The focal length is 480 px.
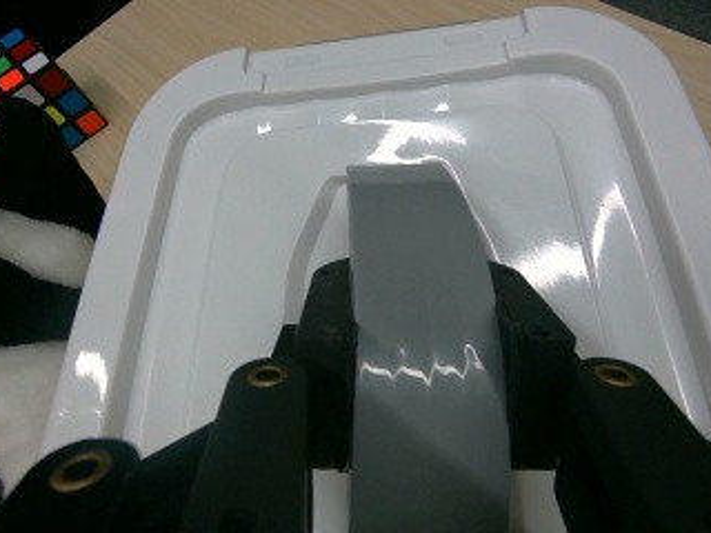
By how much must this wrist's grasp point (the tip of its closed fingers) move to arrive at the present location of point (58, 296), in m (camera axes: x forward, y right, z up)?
(0.100, -0.141, -0.004)

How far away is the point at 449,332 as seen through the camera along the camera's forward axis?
0.086 m

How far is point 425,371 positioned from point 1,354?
180 mm

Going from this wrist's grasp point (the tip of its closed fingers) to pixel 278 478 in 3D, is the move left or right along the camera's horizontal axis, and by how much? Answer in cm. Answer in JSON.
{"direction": "left", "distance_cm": 2.1}

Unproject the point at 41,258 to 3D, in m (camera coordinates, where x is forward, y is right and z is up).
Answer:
(0.211, -0.136, 0.003)

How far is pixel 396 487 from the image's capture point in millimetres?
77

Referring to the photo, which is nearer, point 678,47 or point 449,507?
point 449,507

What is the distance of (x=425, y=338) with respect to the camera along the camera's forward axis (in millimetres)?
85

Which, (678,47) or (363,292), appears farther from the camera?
(678,47)

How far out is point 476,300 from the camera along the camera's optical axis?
0.090 m

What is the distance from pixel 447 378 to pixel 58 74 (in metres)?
0.338

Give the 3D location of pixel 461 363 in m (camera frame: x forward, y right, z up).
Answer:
(0.083, 0.018, -0.017)

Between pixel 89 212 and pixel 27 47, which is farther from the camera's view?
pixel 27 47

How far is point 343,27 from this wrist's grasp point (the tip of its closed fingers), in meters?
0.309

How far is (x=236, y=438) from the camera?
0.195 feet

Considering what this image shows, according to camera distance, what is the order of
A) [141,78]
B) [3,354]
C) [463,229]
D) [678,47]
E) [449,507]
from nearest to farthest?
[449,507], [463,229], [3,354], [678,47], [141,78]

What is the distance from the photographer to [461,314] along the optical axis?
0.290 ft

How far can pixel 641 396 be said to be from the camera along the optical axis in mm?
66

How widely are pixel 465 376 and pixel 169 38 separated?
0.400m

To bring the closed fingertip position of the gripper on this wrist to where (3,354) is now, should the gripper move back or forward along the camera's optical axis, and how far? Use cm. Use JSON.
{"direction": "forward", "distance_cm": 7.4}

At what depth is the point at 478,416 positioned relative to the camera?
79 millimetres

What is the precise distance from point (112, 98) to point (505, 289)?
0.371 metres

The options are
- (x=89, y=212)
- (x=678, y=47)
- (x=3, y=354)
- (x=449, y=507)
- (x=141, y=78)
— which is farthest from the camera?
(x=141, y=78)

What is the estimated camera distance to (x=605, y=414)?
6.3 centimetres

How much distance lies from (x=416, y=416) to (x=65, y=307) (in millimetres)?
192

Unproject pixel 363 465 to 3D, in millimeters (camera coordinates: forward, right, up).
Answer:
(77, 1, -32)

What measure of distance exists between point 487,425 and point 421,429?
11mm
